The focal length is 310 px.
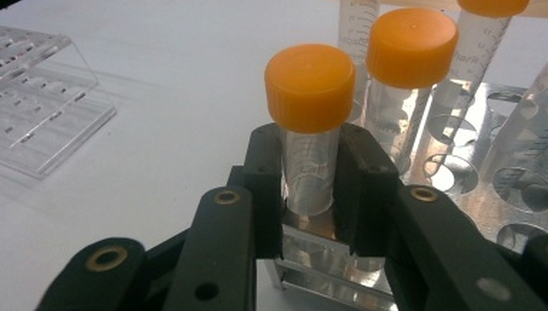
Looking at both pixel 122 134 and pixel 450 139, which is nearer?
pixel 450 139

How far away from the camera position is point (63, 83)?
0.839 feet

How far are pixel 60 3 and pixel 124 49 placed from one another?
21.9cm

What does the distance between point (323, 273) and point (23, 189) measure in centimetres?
23.4

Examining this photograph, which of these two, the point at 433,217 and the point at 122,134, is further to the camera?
the point at 122,134

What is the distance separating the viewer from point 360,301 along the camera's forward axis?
0.145 metres

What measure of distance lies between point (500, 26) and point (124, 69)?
327mm

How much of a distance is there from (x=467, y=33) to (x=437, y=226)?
83 mm

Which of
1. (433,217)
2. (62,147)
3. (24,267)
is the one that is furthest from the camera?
(62,147)

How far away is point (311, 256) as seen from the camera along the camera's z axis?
11.2 centimetres

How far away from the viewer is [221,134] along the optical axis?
24.5 centimetres

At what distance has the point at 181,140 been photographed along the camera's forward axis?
24.5 centimetres

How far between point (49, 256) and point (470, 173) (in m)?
0.228

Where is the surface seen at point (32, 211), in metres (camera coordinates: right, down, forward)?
(-0.164, 0.038, 0.215)

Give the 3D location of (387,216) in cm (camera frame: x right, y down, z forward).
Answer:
(2.9, 1.5, 7.8)

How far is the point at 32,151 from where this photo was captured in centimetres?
25.3

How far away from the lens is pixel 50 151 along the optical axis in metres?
0.250

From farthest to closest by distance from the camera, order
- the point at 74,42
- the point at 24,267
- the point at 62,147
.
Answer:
the point at 74,42
the point at 62,147
the point at 24,267

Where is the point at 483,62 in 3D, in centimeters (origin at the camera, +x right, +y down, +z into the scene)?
(8.0, -3.6, 11.4)

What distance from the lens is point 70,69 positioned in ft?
1.100

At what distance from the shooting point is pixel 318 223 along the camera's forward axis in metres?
0.092

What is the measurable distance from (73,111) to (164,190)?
13.7 cm

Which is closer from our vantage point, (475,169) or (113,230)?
(475,169)
